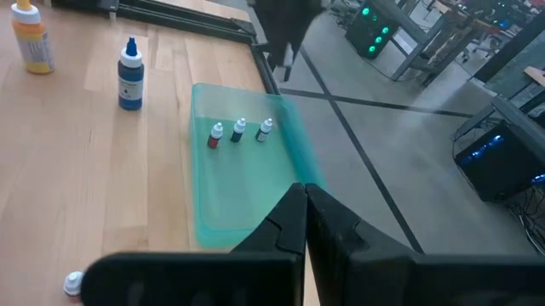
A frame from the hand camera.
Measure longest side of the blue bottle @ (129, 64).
Roughly 114 mm.

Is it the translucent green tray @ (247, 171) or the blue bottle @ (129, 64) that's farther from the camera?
The translucent green tray.

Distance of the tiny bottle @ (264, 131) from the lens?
Roughly 490 mm.

